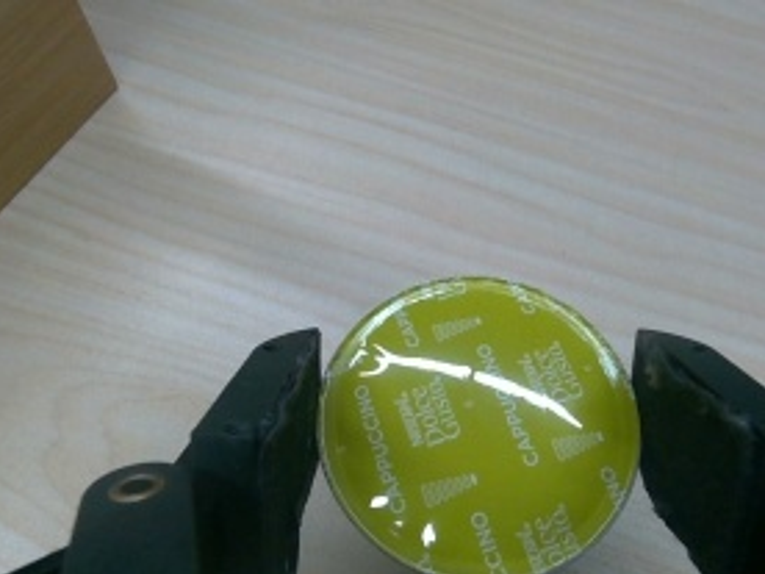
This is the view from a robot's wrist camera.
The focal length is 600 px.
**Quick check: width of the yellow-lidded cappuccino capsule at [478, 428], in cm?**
Maybe 4.4 centimeters.

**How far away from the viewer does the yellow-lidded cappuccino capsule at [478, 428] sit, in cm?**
Maybe 8.4 centimeters.

